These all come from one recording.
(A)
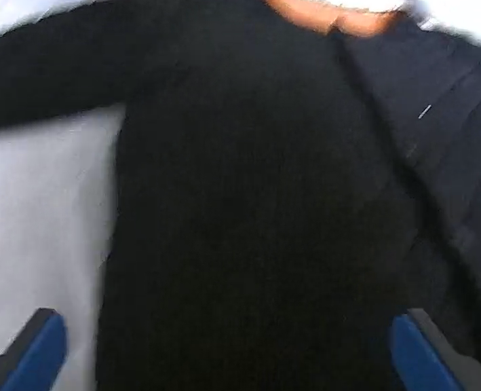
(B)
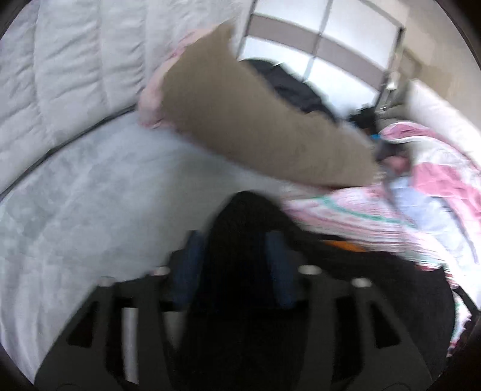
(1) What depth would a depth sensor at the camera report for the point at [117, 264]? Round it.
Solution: 6 in
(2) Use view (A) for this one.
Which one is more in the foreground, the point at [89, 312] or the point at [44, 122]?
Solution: the point at [89, 312]
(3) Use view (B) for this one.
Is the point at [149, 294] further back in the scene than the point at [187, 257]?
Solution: no
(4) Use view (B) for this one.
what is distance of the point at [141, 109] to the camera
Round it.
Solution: 12 in
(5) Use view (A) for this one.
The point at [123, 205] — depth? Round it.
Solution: 12 in
